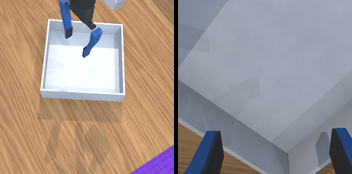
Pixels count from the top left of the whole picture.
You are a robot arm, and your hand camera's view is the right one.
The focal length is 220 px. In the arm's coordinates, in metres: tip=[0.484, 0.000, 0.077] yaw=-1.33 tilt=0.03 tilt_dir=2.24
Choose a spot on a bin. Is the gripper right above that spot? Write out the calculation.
Bin: pixel (277, 70)
Spot straight below the gripper: (276, 63)
Offset right in the image ≈ 0.001 m
Offset up in the image ≈ -0.008 m
Image right, in the arm's axes = (cos(yaw), sin(yaw)) = (cos(-1.33), sin(-1.33)) = (0.238, -0.971)
Image up, in the arm's axes = (-sin(yaw), cos(yaw)) = (0.971, 0.238)
Move = offset right * image right + offset up * image up = 0.001 * (0.238, -0.971) + (-0.008) * (0.971, 0.238) = (-0.008, -0.003) m
Target = tip + move = (0.484, 0.000) + (-0.008, -0.003) = (0.476, -0.003) m
Length of the move = sqrt((-0.008)^2 + (-0.003)^2) = 0.009 m
Lined up (within 0.02 m)? 0.009 < 0.02, so yes
